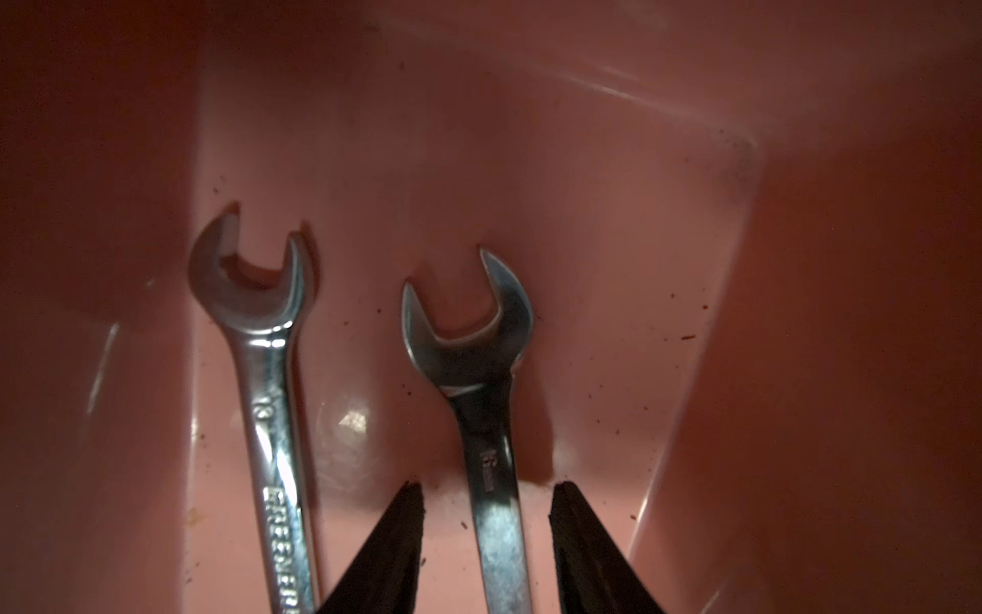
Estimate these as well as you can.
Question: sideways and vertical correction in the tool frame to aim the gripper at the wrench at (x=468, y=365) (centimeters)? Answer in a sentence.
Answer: To center the wrench at (x=468, y=365) on the tool axis, the gripper moves 0.5 centimeters to the left and 3.5 centimeters up.

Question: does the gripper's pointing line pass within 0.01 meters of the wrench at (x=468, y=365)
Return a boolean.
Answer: False

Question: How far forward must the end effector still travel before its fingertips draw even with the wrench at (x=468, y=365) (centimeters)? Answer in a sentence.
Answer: The axial distance from the jaws to the wrench at (x=468, y=365) is 1.1 centimeters.

